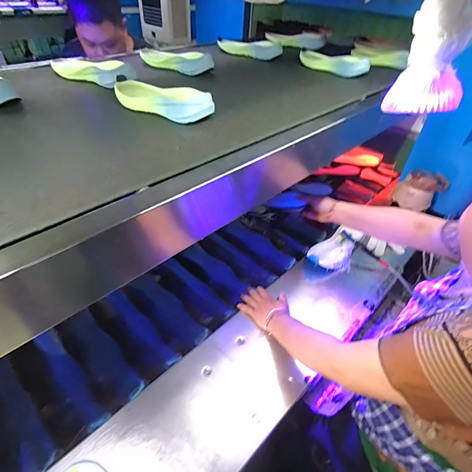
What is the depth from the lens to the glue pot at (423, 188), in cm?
105.7
